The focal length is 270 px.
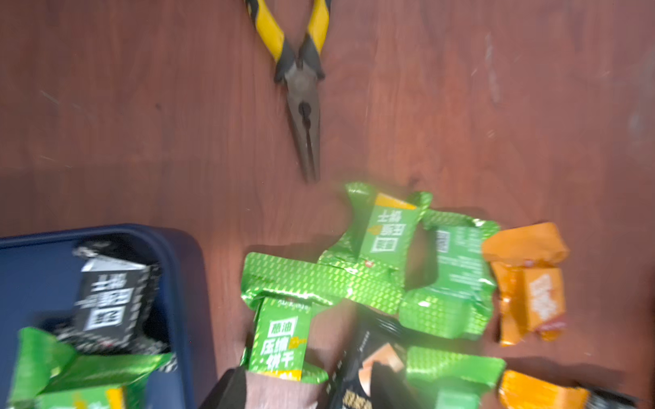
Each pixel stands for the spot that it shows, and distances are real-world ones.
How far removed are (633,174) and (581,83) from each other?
0.09 metres

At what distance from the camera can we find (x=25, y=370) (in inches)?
5.25

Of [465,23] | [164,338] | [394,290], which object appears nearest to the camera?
[164,338]

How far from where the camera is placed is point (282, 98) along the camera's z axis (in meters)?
0.19

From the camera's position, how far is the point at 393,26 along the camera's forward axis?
216 millimetres

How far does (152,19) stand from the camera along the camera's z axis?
17.8cm

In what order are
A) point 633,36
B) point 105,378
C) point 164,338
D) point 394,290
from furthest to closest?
point 633,36 → point 394,290 → point 164,338 → point 105,378

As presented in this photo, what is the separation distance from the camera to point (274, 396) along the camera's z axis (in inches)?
6.80

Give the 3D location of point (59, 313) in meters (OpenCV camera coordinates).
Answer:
(-0.159, 0.061, 0.148)

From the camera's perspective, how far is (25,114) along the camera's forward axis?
157 millimetres

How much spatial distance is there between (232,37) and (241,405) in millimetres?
202

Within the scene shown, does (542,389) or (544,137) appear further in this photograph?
(544,137)

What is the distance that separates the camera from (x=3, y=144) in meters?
0.15

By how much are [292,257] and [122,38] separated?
174mm

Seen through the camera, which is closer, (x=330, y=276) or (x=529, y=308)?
(x=330, y=276)

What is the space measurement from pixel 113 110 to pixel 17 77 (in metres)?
0.06

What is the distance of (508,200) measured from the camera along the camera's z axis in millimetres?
224

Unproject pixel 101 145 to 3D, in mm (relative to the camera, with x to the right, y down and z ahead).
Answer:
(-143, -34, 165)

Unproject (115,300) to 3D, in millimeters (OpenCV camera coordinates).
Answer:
(-115, 49, 137)

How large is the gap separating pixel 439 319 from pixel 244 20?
0.778 feet

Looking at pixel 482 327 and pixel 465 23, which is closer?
pixel 482 327

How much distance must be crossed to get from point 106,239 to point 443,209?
0.23m

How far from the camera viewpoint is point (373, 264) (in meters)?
0.18
